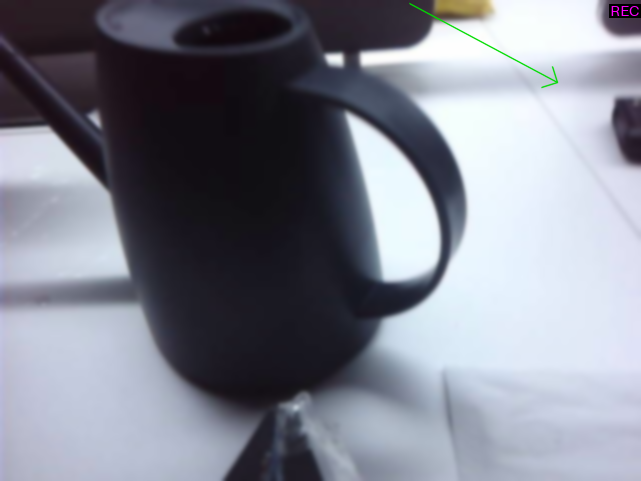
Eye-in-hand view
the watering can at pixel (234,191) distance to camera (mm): 177
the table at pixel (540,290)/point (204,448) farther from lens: table at pixel (540,290)
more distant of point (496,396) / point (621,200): point (621,200)
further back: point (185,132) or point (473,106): point (473,106)
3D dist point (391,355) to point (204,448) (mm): 105
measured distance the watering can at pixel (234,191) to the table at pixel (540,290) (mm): 198
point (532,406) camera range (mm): 219
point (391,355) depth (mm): 248
